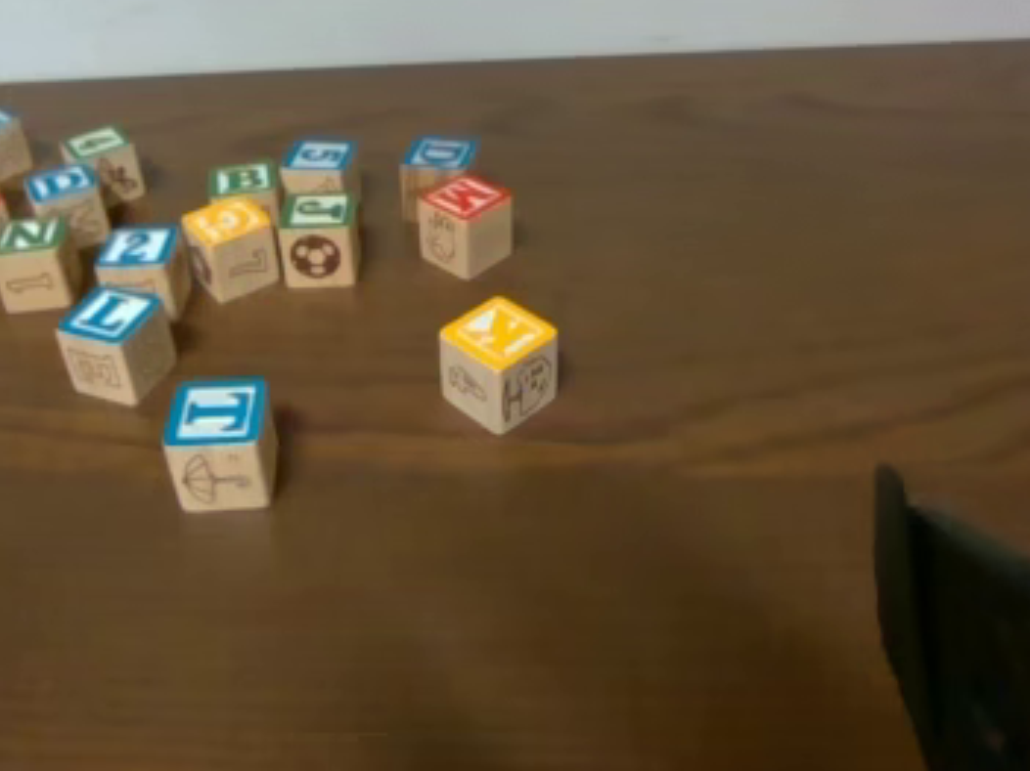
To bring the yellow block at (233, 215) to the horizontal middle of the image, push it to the right.
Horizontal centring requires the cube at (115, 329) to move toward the right.
